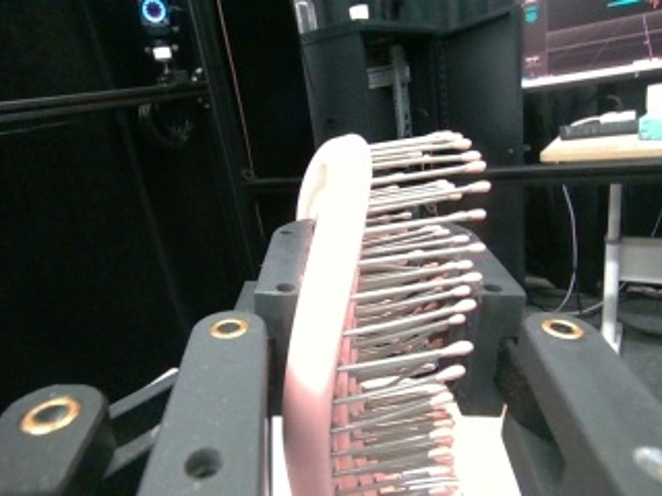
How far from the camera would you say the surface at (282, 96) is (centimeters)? about 132.2 cm
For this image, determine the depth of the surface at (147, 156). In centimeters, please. about 127.9 cm
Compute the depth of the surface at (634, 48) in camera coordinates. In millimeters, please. about 1200 mm
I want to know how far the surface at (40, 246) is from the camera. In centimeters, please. about 106.3 cm
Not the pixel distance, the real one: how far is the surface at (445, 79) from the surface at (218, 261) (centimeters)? about 108.6 cm
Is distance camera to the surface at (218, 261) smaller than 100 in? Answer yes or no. yes
